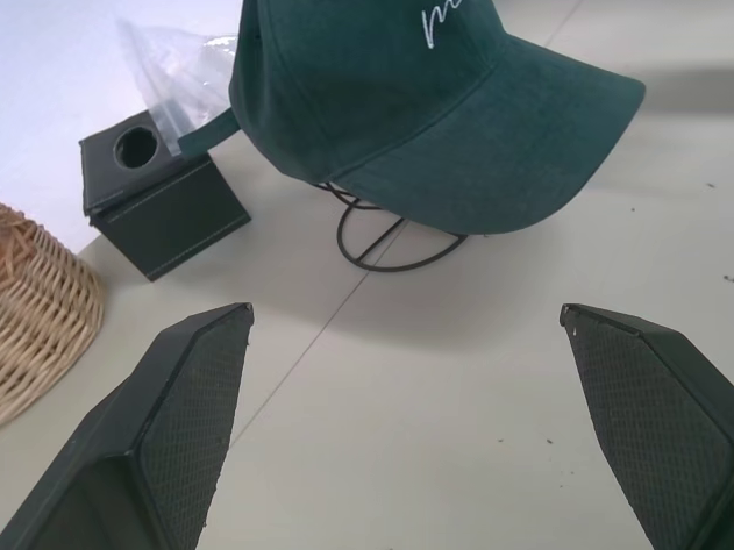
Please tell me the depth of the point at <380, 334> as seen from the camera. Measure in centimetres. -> 30.4 cm.
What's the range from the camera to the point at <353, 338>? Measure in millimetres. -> 308 mm.
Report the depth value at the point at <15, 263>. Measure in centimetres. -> 35.0 cm.
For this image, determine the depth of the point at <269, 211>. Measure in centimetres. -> 44.7 cm.
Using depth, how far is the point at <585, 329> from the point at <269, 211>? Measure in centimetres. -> 38.7 cm.
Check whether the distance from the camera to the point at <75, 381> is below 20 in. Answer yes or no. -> Yes.
